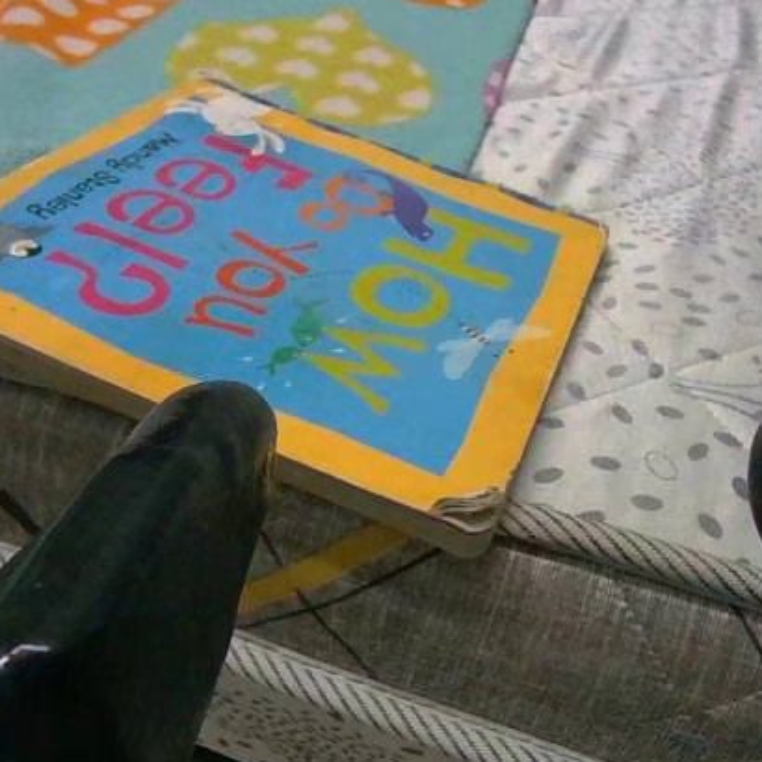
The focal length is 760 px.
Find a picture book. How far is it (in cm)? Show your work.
Pixel: (248, 296)
Edges: (1, 180), (544, 397)
Apparent size = √((544 - 1)² + (397 - 180)²) = 585 px
True size ≈ 19.0 cm
Depth = focal length × true size / apparent size = 760 × 19.0 / 585 = 24.7 cm
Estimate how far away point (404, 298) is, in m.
0.248
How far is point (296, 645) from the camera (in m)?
0.228
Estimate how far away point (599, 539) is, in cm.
20.5
